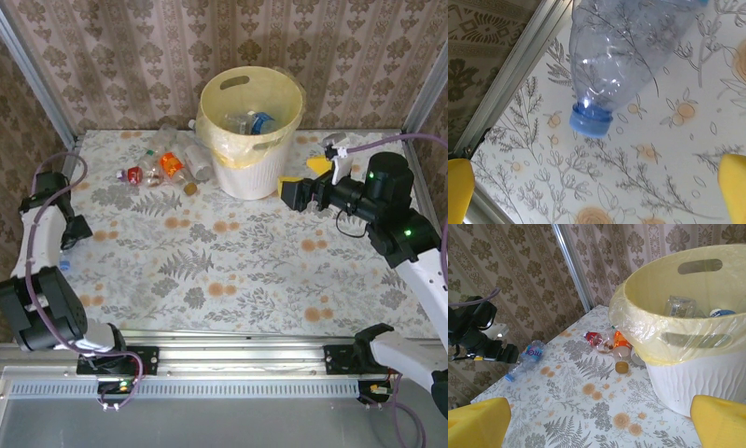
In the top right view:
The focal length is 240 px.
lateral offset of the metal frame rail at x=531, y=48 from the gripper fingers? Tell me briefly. Should be 6.0 centimetres left.
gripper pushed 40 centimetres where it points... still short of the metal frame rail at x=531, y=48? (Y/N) N
